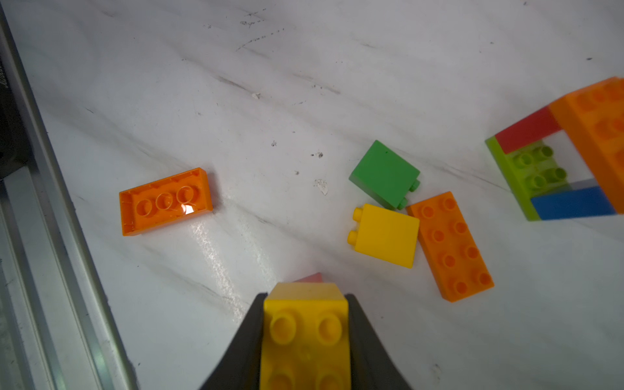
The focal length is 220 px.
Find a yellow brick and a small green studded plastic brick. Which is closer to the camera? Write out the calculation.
Yellow brick: at (304, 360), depth ~ 7.1 cm
Small green studded plastic brick: at (384, 175), depth ~ 15.5 cm
Depths: 7.1 < 15.5
Closer: yellow brick
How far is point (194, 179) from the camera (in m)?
0.17
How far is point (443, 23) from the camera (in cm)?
19.8
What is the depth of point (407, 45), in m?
0.19
